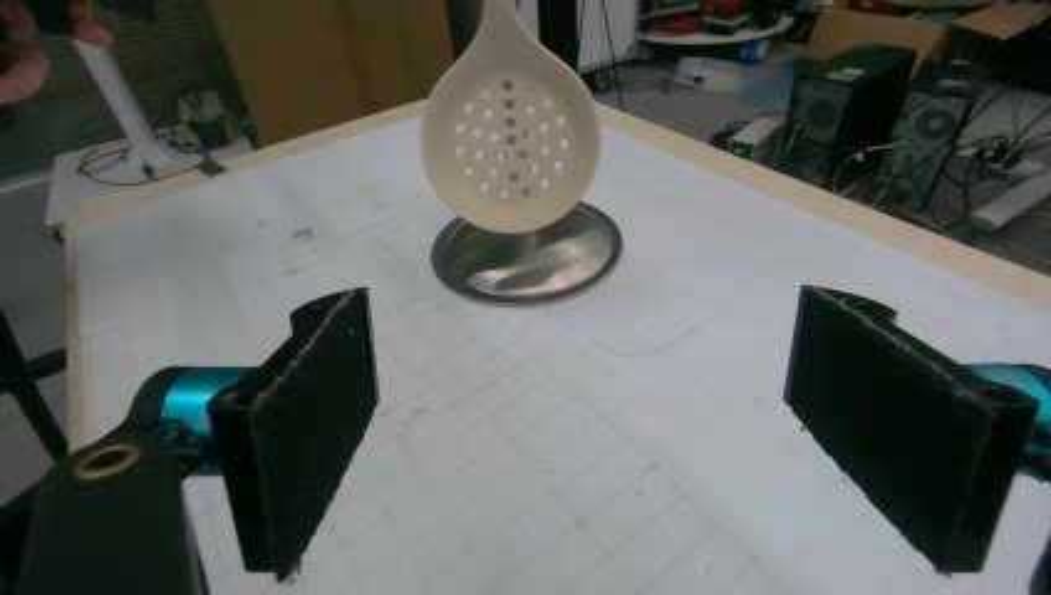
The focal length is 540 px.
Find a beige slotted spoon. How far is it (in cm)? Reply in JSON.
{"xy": [509, 135], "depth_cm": 35.2}
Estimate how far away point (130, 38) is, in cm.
202.6
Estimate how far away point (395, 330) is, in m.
0.355
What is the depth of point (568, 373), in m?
0.315
